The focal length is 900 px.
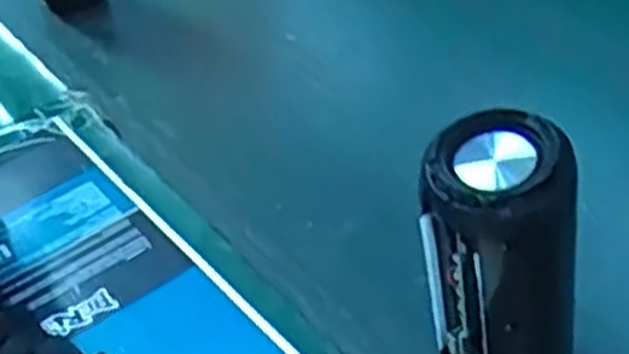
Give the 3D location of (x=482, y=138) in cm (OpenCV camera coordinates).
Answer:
(6.9, -1.6, 37.3)

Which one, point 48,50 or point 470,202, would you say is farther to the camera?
point 48,50

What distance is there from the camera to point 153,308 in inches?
19.70

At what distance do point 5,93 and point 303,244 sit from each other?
33.3cm

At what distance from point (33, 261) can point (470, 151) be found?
292 mm

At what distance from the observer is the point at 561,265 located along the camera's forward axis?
15.11 inches

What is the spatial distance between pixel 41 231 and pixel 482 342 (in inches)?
11.45

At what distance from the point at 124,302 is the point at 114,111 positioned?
0.184m

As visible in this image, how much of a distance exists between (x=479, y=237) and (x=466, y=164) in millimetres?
33

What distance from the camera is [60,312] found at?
1.653 ft

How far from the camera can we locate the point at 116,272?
0.526 metres

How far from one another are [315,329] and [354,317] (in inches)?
0.95

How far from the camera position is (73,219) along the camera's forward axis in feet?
1.837

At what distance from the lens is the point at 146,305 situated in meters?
0.504

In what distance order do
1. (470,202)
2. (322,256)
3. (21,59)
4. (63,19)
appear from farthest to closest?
(63,19), (21,59), (322,256), (470,202)

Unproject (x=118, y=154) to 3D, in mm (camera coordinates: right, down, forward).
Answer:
(-133, -16, 614)

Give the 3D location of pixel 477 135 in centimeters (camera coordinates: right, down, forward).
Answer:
(6.7, -1.7, 37.5)

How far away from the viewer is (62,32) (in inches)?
31.23

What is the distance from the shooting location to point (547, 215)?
357 millimetres

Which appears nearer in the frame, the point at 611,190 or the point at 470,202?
the point at 470,202

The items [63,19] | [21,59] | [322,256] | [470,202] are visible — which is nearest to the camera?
[470,202]

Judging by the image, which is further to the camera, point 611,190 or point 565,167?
point 611,190

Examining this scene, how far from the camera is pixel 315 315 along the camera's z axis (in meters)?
0.497
